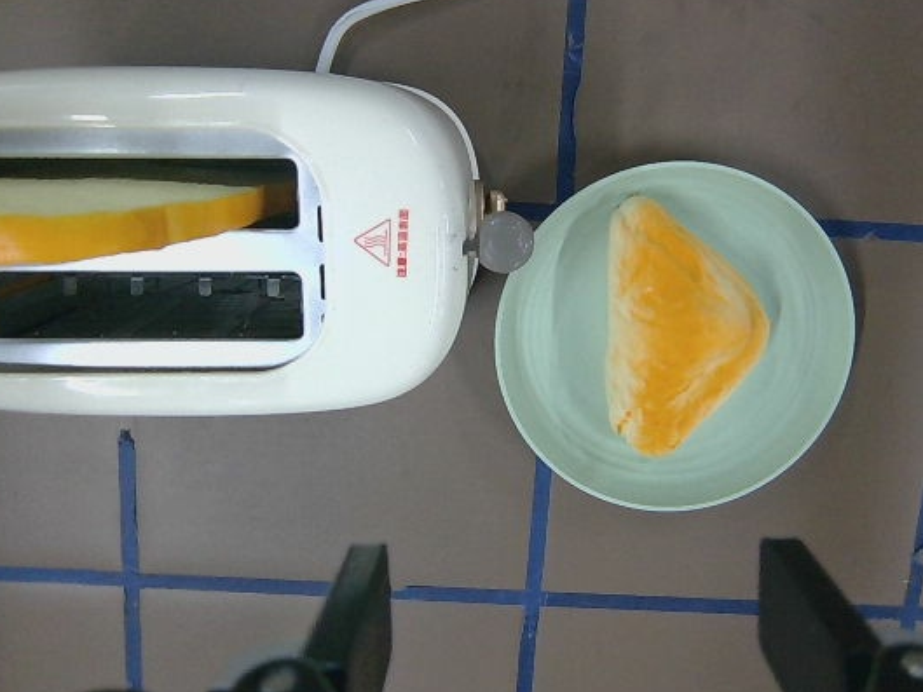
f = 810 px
(1) Tell me how to nudge the arm so it's aiming right at the toaster at (323, 307). Reply in plain English.
Solution: The horizontal and vertical correction to target the toaster at (323, 307) is 8.3 cm left and 3.2 cm up.
(2) how far till the fingertips are even with the toaster at (323, 307)
Reply in plain English.
Solution: In the gripper's forward direction, the gap from the tips to the toaster at (323, 307) measures 14.9 cm.
